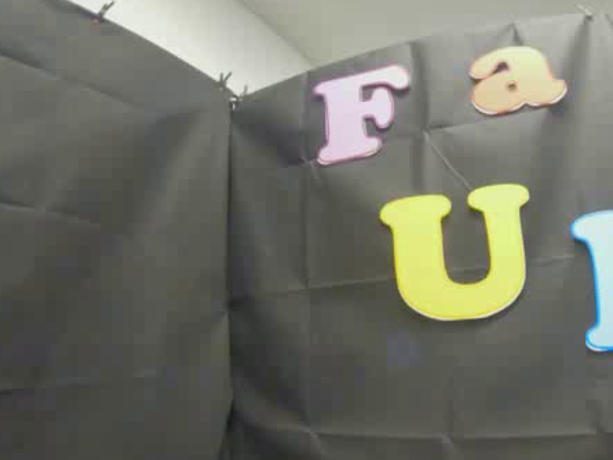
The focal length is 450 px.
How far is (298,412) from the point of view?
1.043m

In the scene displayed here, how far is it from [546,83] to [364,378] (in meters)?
0.873

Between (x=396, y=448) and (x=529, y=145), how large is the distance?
82.7 centimetres

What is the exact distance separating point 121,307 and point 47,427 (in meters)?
0.365

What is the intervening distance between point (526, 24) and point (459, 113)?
316 mm

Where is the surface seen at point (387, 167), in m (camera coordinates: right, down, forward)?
(0.198, -0.183, 1.082)

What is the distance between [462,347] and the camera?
84.4 cm

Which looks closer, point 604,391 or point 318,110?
point 604,391

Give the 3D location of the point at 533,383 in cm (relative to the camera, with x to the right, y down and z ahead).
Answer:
(44.4, 32.3, 72.5)

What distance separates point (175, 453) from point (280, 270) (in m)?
0.638

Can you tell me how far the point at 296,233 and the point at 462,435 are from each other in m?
0.724

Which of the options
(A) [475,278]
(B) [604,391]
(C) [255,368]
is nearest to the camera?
(B) [604,391]

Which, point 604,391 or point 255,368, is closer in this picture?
point 604,391

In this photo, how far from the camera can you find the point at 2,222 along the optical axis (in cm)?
74.8

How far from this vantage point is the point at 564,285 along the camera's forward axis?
756 millimetres

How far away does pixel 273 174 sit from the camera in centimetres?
131.7

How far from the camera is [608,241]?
0.713 m

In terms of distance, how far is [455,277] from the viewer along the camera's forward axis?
90.1 cm

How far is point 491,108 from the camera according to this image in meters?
0.883

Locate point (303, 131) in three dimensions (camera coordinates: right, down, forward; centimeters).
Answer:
(-1.2, -33.2, 127.1)

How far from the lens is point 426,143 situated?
103.0 cm

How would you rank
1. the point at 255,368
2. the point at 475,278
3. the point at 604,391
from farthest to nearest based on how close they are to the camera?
the point at 255,368 > the point at 475,278 > the point at 604,391
